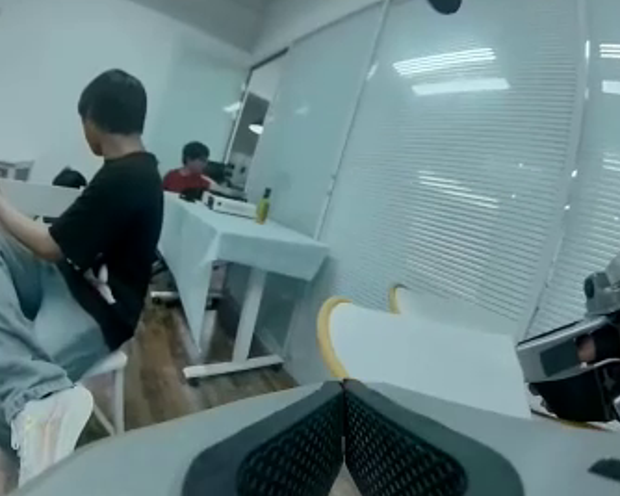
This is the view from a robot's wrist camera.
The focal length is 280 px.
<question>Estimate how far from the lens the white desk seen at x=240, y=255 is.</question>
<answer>3.6 ft</answer>
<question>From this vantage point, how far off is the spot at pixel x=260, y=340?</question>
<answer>6.0 ft</answer>
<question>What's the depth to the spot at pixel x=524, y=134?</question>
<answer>2.5 ft</answer>
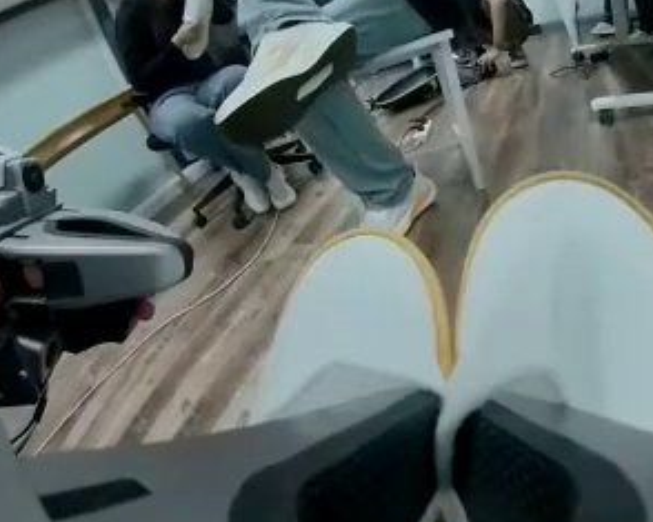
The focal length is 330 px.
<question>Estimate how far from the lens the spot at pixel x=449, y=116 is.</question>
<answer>4.4 ft</answer>
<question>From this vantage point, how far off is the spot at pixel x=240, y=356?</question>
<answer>2.7 ft</answer>
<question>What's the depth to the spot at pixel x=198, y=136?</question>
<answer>3.6 ft</answer>
